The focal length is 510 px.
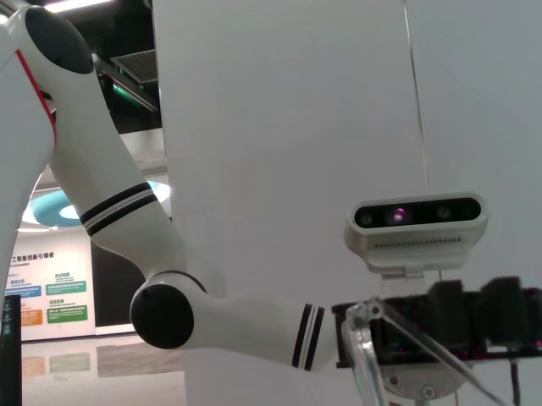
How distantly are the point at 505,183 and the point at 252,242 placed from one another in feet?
1.124

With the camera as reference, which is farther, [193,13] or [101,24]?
[101,24]

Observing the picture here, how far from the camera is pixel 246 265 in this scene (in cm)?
70.9

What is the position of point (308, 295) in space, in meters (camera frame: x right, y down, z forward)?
(0.043, 0.123, 0.694)

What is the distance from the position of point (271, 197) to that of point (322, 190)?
0.233 ft

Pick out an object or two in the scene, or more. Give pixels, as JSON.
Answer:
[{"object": "glasses", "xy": [373, 356]}]

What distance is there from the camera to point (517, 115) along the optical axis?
2.216ft

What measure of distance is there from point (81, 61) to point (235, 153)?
0.984ft

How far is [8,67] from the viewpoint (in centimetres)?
33.6

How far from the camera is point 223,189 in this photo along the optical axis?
2.368ft

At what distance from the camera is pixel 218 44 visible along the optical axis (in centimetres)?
74.1

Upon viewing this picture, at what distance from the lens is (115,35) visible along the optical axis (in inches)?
131.28

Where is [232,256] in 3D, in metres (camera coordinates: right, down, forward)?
(-0.062, 0.073, 0.713)

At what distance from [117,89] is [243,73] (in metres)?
3.610

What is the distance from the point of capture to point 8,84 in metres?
0.334

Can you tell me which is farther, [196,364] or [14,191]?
[196,364]

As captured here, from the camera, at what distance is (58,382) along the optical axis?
362.4 cm

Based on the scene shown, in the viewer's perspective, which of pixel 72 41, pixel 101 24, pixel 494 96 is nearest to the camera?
pixel 72 41
